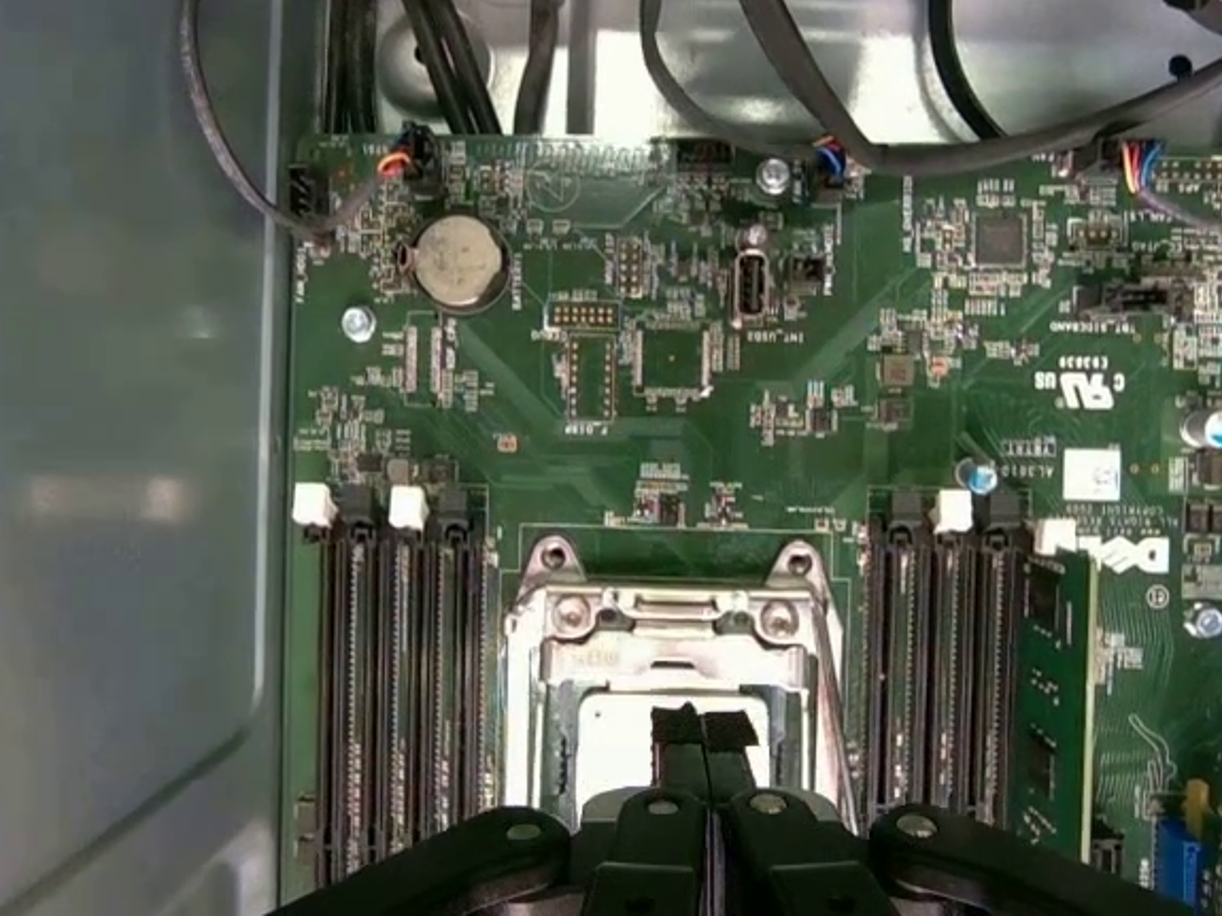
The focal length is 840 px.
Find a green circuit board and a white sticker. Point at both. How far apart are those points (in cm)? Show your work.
Green circuit board: at (708, 372), depth ≈ 19.2 cm
White sticker: at (1091, 470), depth ≈ 19.0 cm
Offset across the image ≈ 9.0 cm
Depth offset = 19.2 − 19.0 = 0.2 cm
Straight-line distance = √(offset across the image² + depth offset²) = √(9.0² + 0.2²) = 9.0 cm
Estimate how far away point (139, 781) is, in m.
0.146
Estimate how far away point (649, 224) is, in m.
0.192
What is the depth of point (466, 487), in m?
0.193
